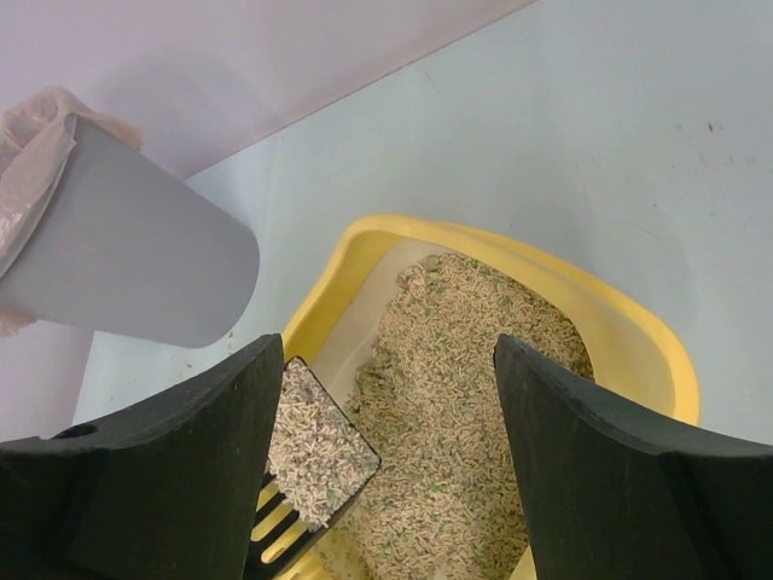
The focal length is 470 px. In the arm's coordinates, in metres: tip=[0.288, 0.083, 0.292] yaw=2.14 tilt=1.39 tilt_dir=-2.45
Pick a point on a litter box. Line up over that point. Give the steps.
Litter box: pixel (640, 361)
Going straight down, the gripper lands at: (588, 450)
Offset right in the picture ≈ 0.057 m
Offset up in the picture ≈ 0.030 m
Picture right, in the arm's axes = (cos(yaw), sin(yaw)) = (cos(2.14), sin(2.14)) = (-0.539, 0.842)
Picture up, in the arm's axes = (-sin(yaw), cos(yaw)) = (-0.842, -0.539)
Move = offset right · picture right + offset up · picture up = 0.057 · (-0.539, 0.842) + 0.030 · (-0.842, -0.539) = (-0.056, 0.032) m
New position = tip + move = (0.288, 0.083) + (-0.056, 0.032) = (0.232, 0.115) m
Length of the move = √((-0.056)² + 0.032²) = 0.064 m
Lined up already (within 0.02 m)? 0.064 ≥ 0.02, so no
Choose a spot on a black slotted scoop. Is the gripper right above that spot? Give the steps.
Black slotted scoop: pixel (323, 464)
Going straight down, the gripper lands at: (588, 450)
Offset right in the picture ≈ -0.118 m
Offset up in the picture ≈ -0.017 m
Picture right, in the arm's axes = (cos(yaw), sin(yaw)) = (cos(2.14), sin(2.14)) = (-0.539, 0.842)
Picture up, in the arm's axes = (-sin(yaw), cos(yaw)) = (-0.842, -0.539)
Move = offset right · picture right + offset up · picture up = -0.118 · (-0.539, 0.842) + (-0.017) · (-0.842, -0.539) = (0.078, -0.090) m
New position = tip + move = (0.288, 0.083) + (0.078, -0.090) = (0.366, -0.007) m
Length of the move = √(0.078² + (-0.090)²) = 0.119 m
Lined up (within 0.02 m)? 0.119 ≥ 0.02, so no
